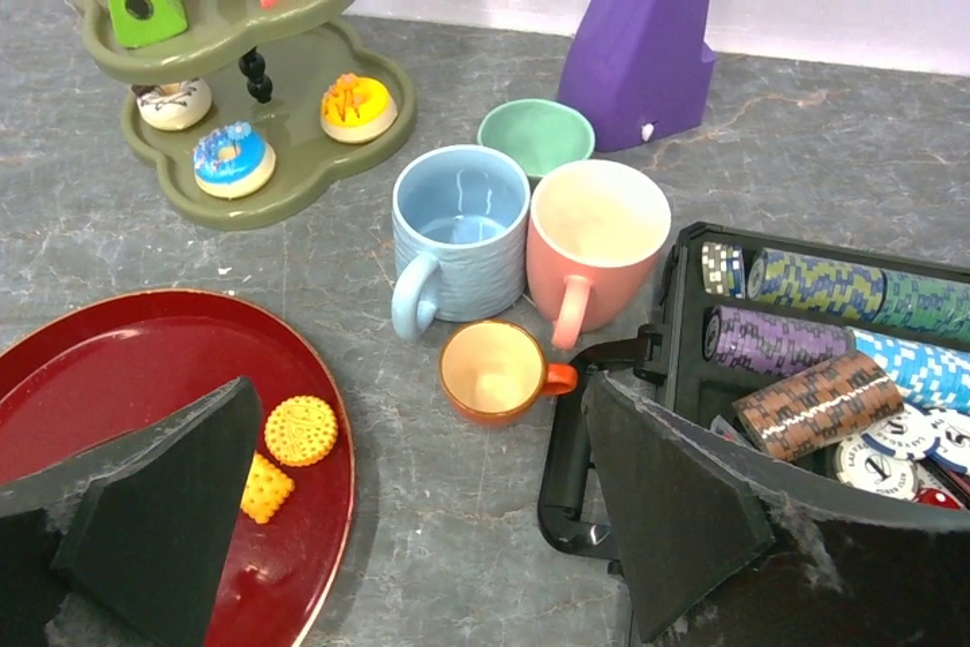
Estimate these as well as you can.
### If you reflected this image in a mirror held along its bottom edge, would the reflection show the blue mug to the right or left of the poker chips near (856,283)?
left

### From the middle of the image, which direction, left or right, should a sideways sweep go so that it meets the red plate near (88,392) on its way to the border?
left

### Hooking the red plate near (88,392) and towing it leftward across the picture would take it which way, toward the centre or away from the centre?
away from the centre

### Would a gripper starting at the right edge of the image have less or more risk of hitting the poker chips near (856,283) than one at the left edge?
more

